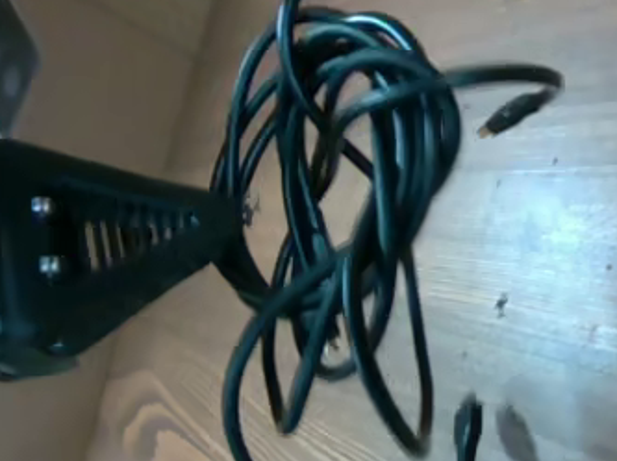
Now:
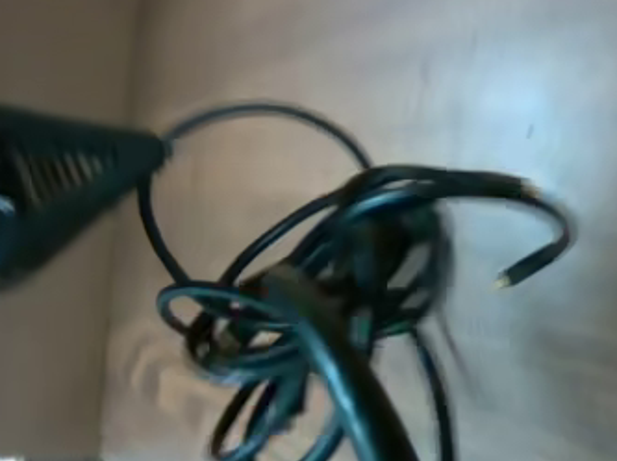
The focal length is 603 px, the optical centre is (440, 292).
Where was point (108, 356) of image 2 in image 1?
[102, 406]
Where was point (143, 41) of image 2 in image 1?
[194, 98]
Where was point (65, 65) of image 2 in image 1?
[114, 112]
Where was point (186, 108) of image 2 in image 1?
hidden
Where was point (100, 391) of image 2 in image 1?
[87, 442]
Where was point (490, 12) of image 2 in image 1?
[573, 135]
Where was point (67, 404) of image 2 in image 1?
[50, 452]
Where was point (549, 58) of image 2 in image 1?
out of view
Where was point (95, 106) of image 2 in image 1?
[135, 154]
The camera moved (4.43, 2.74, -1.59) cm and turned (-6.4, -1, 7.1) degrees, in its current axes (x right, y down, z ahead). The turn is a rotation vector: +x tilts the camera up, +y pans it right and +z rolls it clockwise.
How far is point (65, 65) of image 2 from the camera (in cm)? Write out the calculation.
Match in image 1: (114, 112)
Lens distortion: small
Without the rotation = (114, 112) rotated by (6.4, 1, -7.1) degrees = (91, 81)
Shift in x = 91 - 65 = 26 px
Pixels from centre = 91 - 440 = -349 px
Depth = (focal length * move right - pixels from centre * move ahead) / shift = (603 * 4.43 - (-349) * (-1.59)) / 26 = (2671.29 - 554.91) / 26 = 2116.38 / 26 = 81.4 cm
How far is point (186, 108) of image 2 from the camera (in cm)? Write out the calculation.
Match in image 1: hidden, so can't triangulate
Estimated depth ≈ 71.7 cm
